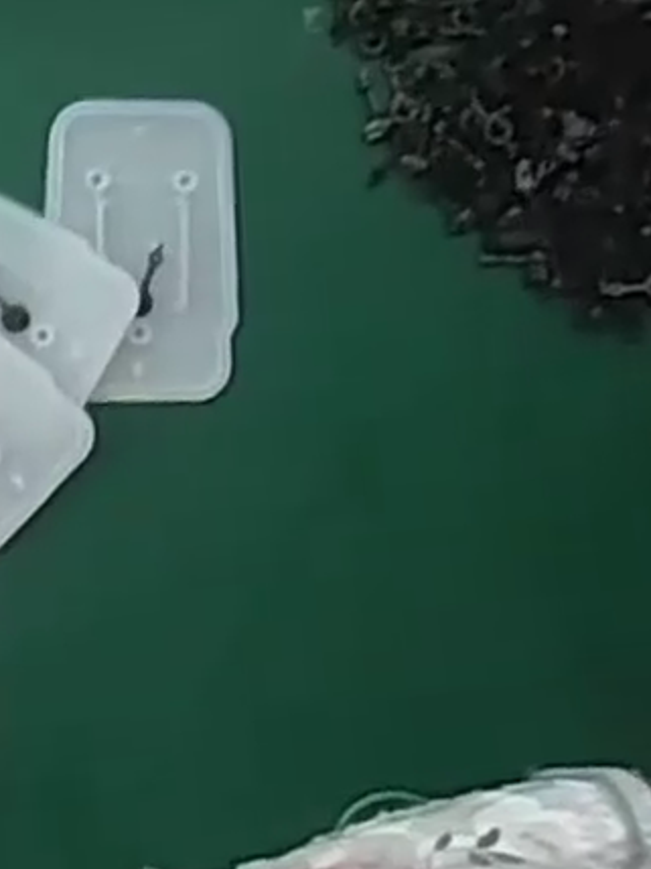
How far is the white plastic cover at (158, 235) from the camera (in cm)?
34.1
